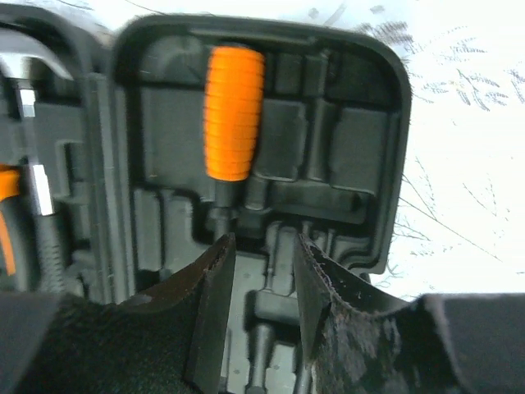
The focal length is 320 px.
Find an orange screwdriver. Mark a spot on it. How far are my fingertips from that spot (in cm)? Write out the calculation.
Where the fingertips would meet: at (263, 240), depth ≈ 14.9 cm
Orange screwdriver: at (235, 67), depth ≈ 14.3 cm
Ahead = object depth - fingertip depth = 14.3 - 14.9 = -0.6 cm
Right of the fingertips ≈ -1.3 cm
Down from the fingertips ≈ -7.8 cm
Straight-line distance = sqrt(ahead^2 + right^2 + down^2) = sqrt((-0.6)^2 + (-1.3)^2 + (-7.8)^2) = 7.9 cm
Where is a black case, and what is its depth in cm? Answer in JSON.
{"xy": [119, 130], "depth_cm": 16.5}
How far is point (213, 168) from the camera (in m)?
0.161
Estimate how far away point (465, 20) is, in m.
0.145
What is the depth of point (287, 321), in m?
0.202
